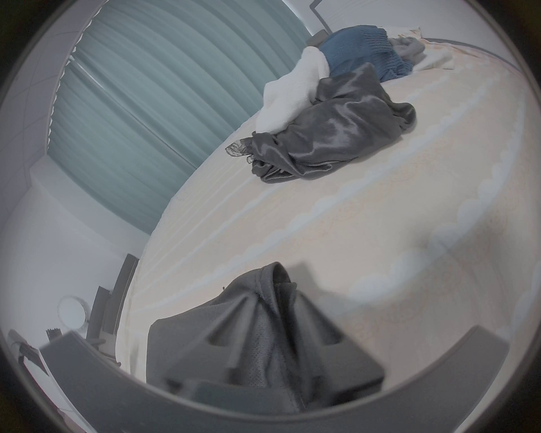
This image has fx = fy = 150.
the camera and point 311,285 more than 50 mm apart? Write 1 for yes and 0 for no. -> 1
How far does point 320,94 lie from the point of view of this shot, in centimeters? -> The depth is 13.4 cm.
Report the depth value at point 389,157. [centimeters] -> Somewhere near 10.5 cm.
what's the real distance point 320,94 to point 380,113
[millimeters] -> Close to 77 mm.
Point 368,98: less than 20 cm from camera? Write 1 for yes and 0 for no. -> 1
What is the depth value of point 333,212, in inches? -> It's about 4.6 in away.
